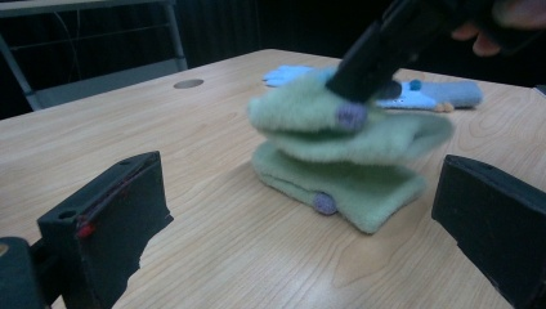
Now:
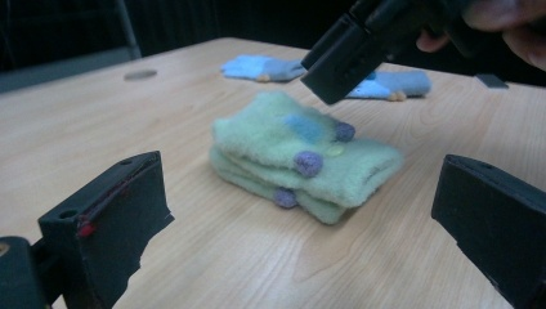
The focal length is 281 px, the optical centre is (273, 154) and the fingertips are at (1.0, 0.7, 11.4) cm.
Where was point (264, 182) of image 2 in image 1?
[305, 188]
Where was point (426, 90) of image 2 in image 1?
[477, 102]
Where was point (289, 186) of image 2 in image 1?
[329, 192]
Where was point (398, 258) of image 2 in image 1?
[443, 273]
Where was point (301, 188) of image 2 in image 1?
[342, 195]
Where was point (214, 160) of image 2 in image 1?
[256, 165]
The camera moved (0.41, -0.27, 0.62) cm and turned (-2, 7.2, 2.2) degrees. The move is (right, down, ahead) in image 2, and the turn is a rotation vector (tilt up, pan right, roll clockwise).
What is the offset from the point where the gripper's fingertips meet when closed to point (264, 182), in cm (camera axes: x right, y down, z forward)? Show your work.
In image 1: (305, 188)
Lens distortion: small
Corrected for the turn = (305, 188) rotated by (2, -7.2, -2.2) degrees = (271, 177)
Parallax in x = 271 − 264 = 7 px, too small to triangulate
Estimated depth ≈ 18.4 cm
Right of the camera = (x − centre x) × depth / focal length = (264 − 273) × 18.4 / 281 = -0.6 cm
Down from the camera = (y − centre y) × depth / focal length = (182 − 154) × 18.4 / 281 = 1.8 cm
Offset = (right, down, depth) − fingertips = (-0.6, 1.8, 18.4) − (1.0, 0.7, 11.4) = (-1.6, 1.1, 7.0) cm
Between the fingers? no
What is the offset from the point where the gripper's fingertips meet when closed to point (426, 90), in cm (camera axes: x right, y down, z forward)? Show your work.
In image 1: (477, 102)
Lens distortion: small
Corrected for the turn = (477, 102) rotated by (2, -7.2, -2.2) degrees = (426, 90)
Parallax in x = 426 − 426 = 0 px, too small to triangulate
Estimated depth ≈ 30.8 cm
Right of the camera ≈ 17.0 cm
Down from the camera ≈ -7.1 cm
Offset = (right, down, depth) − fingertips = (17.0, -7.1, 30.8) − (1.0, 0.7, 11.4) = (16.0, -7.8, 19.4) cm
Between the fingers? no
